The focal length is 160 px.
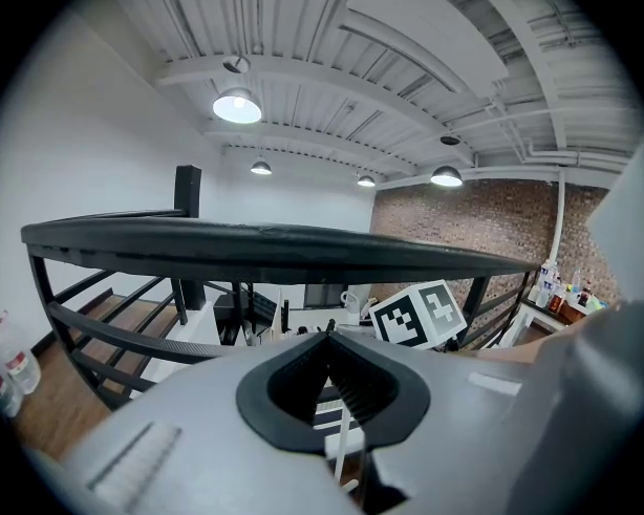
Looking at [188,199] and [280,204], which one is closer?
[188,199]

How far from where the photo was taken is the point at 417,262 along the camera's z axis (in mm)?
250

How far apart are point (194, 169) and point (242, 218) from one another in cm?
417.7

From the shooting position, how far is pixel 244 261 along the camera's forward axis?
0.181 m

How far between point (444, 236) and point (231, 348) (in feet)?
14.324

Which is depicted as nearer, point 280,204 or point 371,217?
point 280,204

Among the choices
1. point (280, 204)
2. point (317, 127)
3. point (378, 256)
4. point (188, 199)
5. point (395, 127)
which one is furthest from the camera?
point (280, 204)

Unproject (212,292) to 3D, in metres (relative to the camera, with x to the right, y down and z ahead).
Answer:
(-3.353, 1.055, 4.243)

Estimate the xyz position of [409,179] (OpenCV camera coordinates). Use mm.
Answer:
(2659, -2377, 4181)

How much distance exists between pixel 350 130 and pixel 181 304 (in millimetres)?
4099

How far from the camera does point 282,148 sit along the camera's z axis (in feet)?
14.172

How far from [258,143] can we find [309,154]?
1.693 metres

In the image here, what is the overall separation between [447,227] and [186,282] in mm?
4717

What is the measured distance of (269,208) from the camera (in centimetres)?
492.8

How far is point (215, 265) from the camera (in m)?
0.175

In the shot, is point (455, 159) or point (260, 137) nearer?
point (455, 159)

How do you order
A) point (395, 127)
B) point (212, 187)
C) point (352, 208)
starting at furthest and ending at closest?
point (352, 208) → point (212, 187) → point (395, 127)

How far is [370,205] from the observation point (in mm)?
6037

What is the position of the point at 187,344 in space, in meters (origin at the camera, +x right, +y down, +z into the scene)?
(-0.251, 0.161, 0.220)

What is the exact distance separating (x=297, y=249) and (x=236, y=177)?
5516mm

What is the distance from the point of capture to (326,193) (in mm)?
5354

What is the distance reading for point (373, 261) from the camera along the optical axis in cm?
22.5

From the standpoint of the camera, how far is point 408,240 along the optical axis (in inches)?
9.66
